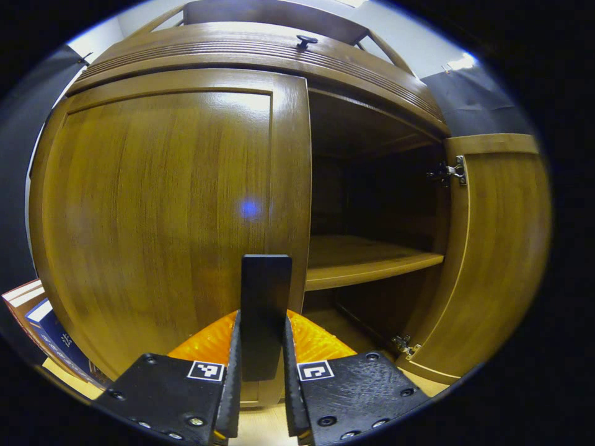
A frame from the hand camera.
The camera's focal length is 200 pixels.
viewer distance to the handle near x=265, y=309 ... 117 mm
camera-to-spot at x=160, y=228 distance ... 113 mm
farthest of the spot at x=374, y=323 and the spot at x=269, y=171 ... the spot at x=374, y=323
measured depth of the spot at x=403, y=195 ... 355 mm
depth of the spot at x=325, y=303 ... 571 mm
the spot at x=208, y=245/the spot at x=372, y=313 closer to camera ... the spot at x=208, y=245
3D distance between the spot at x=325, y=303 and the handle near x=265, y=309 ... 518 mm
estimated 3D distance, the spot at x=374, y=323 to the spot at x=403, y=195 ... 332 mm
